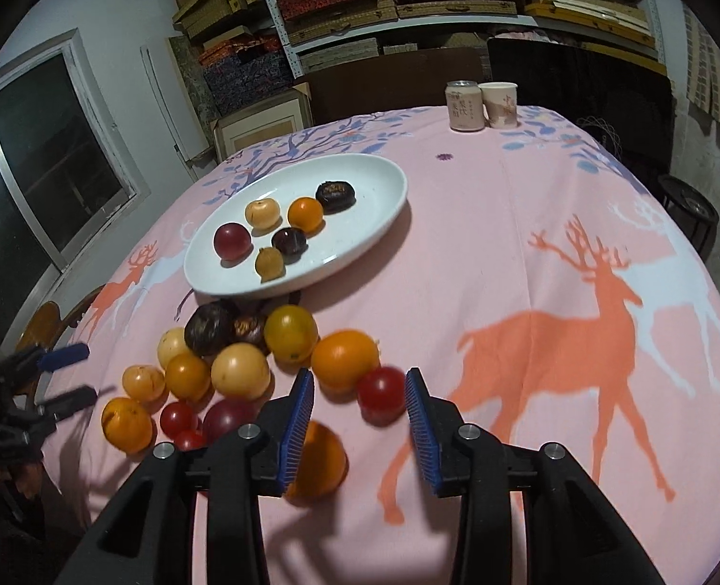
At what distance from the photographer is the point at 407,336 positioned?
190mm

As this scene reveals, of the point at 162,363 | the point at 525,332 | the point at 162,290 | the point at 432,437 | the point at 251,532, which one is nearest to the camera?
the point at 251,532

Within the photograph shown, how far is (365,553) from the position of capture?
102 mm

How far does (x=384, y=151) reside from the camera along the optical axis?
440mm

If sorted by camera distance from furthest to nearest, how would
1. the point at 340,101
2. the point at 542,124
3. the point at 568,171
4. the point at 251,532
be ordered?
the point at 340,101 > the point at 542,124 > the point at 568,171 > the point at 251,532

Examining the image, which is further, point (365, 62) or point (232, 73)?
point (232, 73)

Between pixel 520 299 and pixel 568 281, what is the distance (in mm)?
47

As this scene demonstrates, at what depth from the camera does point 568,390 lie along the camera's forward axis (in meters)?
0.133

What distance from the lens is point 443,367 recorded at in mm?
164

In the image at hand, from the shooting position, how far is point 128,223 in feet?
3.551

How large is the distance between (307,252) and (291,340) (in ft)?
0.378

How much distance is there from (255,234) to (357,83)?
4.016 ft

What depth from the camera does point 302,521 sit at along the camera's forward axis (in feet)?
0.393

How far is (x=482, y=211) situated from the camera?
0.266 meters

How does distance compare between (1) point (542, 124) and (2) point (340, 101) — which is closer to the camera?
(1) point (542, 124)

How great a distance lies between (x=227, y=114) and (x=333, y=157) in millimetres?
1565

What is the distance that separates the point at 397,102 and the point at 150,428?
4.712 feet

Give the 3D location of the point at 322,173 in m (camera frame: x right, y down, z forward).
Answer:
(-0.051, -0.163, 0.377)

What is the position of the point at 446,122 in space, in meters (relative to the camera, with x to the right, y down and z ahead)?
(0.169, -0.335, 0.488)

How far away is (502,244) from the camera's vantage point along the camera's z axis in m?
0.226

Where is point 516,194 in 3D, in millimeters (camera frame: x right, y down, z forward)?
(168, -107, 273)

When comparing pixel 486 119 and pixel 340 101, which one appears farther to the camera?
pixel 340 101

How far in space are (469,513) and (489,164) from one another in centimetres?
39.1
